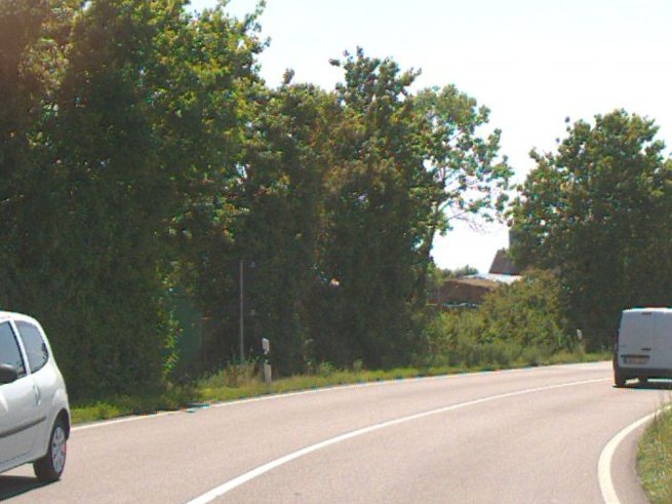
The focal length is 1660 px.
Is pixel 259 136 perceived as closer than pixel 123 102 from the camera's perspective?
No

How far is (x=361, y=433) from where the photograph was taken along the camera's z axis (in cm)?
2178

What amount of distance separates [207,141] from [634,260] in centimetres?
3737

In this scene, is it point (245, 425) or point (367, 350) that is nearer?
point (245, 425)

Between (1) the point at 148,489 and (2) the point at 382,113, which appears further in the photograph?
(2) the point at 382,113

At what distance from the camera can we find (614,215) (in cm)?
6186

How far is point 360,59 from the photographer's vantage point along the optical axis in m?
46.0

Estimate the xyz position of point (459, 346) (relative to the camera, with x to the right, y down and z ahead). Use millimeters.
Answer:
(3746, 2743, 50508)

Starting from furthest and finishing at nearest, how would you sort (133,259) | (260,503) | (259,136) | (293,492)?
(259,136)
(133,259)
(293,492)
(260,503)

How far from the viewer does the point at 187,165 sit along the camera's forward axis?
30591 mm

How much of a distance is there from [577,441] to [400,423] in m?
3.62

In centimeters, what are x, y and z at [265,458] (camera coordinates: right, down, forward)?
(-77, 212, 1781)

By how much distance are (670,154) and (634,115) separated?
6.60 feet

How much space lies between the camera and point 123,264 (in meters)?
29.6

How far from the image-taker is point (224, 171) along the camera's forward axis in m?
36.5

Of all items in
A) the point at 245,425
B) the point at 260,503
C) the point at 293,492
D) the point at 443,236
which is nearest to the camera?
the point at 260,503

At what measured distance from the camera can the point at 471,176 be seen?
160ft

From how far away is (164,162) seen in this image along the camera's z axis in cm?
3073

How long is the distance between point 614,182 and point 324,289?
70.5 ft

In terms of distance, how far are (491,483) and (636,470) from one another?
2.35 m

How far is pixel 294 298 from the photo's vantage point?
39.4 m

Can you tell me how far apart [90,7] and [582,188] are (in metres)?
35.8

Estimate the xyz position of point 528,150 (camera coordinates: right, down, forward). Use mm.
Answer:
(7642, -3811, 66093)
